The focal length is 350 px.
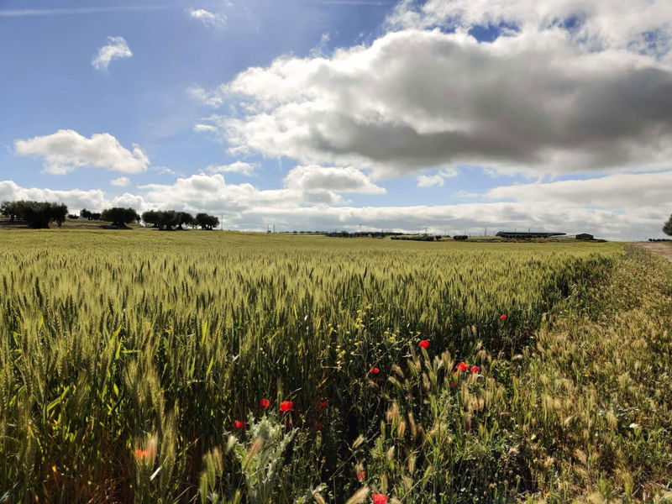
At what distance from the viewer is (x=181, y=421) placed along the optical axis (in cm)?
195

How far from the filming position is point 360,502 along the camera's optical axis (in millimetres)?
1697

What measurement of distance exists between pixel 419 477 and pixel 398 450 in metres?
0.20

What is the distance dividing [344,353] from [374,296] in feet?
3.70

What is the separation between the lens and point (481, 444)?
222cm

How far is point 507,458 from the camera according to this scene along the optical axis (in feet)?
8.24

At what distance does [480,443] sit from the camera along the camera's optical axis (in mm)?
2240

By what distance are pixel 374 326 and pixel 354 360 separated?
1.80 ft

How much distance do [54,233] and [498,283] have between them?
52683 mm

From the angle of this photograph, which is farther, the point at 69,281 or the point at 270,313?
the point at 69,281

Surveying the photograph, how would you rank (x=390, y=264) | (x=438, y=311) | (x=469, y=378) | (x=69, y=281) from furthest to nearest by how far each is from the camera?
(x=390, y=264) > (x=438, y=311) > (x=69, y=281) > (x=469, y=378)

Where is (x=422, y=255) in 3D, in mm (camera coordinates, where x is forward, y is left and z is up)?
(14656, -3636, -158)

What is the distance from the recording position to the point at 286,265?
678 cm

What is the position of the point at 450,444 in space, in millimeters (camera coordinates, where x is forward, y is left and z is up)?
(2398, -785, -1319)

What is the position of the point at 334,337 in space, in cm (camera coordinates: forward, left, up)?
(346, 1, -84)

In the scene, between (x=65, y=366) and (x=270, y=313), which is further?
(x=270, y=313)

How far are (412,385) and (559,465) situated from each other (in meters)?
1.23

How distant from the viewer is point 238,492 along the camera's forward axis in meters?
1.25

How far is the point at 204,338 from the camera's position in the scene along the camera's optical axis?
2277mm

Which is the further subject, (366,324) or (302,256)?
(302,256)

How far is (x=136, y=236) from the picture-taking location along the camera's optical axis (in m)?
46.3

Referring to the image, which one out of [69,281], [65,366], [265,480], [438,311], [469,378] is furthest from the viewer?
[438,311]

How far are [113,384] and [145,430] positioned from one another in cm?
45
